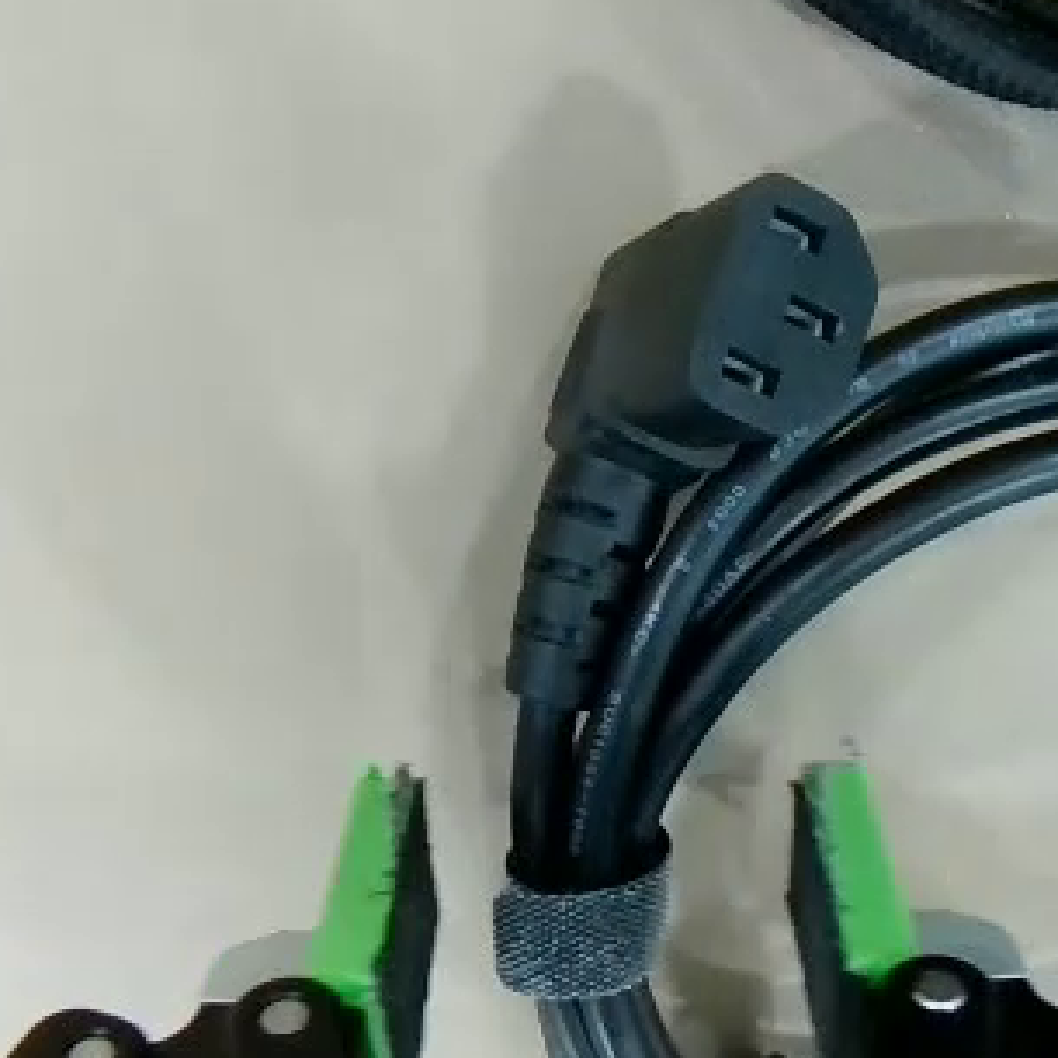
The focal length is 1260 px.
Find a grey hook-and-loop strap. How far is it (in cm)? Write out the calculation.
Location: (577, 927)
Edges: (495, 949), (663, 925)
Apparent size = √((663 − 495)² + (949 − 925)²) = 170 px
Physical size ≈ 1.8 cm
Depth = focal length × physical size ÷ apparent size = 1260 × 1.8 ÷ 170 = 13.3 cm
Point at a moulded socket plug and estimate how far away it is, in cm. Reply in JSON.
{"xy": [723, 324], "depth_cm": 10.5}
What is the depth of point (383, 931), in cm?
11.5
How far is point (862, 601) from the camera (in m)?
0.161
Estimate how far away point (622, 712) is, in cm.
12.6
